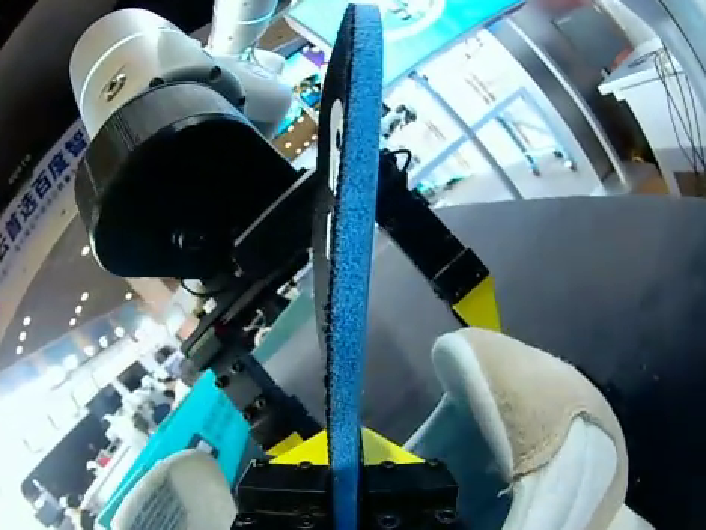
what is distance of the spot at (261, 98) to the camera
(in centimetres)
24.8 centimetres
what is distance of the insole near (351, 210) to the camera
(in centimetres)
6.8 centimetres
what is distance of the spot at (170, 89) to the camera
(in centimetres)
7.4 centimetres
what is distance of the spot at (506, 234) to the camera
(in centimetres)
40.4 centimetres
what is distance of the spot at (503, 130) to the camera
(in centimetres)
261.6 centimetres
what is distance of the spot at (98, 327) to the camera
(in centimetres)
488.1 centimetres
